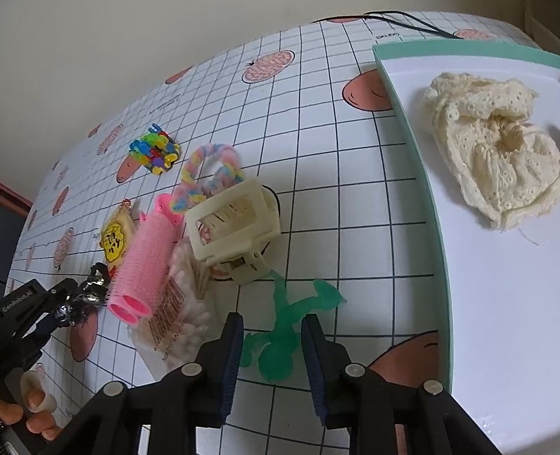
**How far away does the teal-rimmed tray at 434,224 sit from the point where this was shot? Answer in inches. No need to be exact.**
4 inches

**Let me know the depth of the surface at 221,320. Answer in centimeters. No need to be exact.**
15 centimeters

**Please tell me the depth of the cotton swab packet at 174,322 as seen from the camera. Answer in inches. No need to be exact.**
5 inches

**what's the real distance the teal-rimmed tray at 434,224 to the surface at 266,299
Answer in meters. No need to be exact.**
0.10 meters

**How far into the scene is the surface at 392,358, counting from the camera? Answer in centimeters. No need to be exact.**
10 centimeters

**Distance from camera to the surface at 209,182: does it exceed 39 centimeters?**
no

